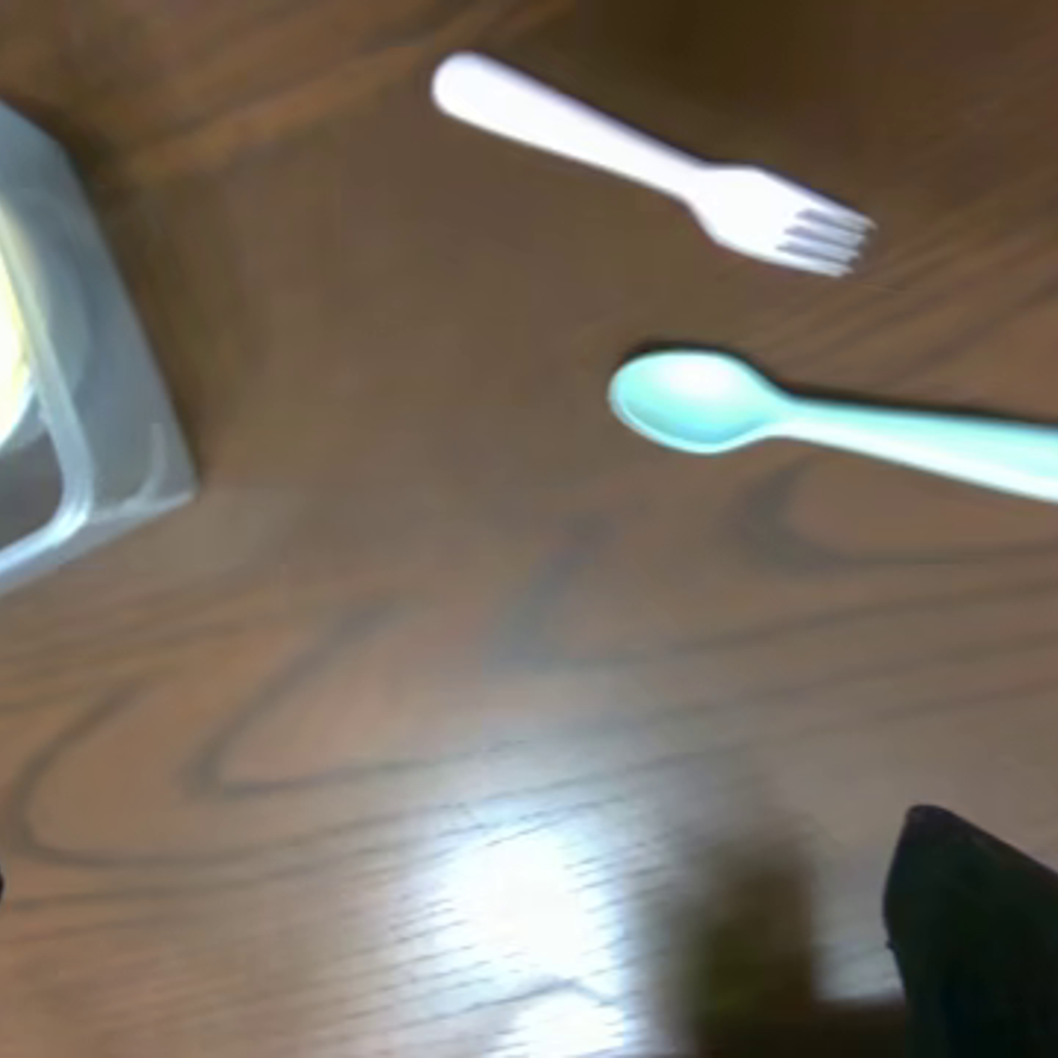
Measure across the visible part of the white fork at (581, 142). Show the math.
Physical size ≈ 16.1 cm
Endpoints: (432, 81), (856, 255)
Size in pixels = √((856 - 432)² + (255 - 81)²) = 458 px
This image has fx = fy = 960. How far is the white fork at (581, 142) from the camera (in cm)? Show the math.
Depth = focal length · physical size / size in pixels = 960 · 16.1 / 458 = 33.7 cm
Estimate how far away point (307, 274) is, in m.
0.366
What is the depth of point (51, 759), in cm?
40.5
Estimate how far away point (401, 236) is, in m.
0.356
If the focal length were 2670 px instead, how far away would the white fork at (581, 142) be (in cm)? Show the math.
Depth = focal length · physical size / size in pixels = 2670 · 16.1 / 458 = 93.9 cm
